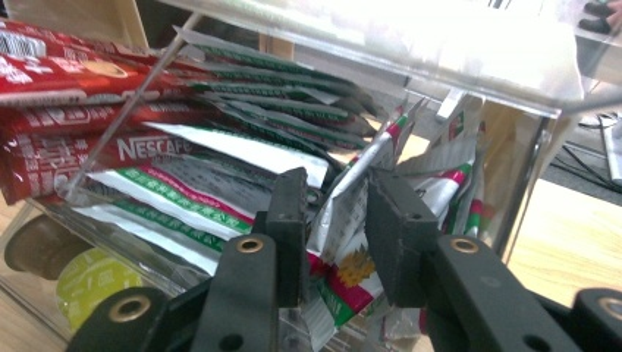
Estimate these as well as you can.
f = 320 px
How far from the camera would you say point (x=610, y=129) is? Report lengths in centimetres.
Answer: roughly 155.7 centimeters
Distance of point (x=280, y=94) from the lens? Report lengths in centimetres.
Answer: roughly 12.1 centimeters
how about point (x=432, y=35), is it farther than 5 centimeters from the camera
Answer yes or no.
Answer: yes
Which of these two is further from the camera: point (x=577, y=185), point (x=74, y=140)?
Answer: point (x=577, y=185)
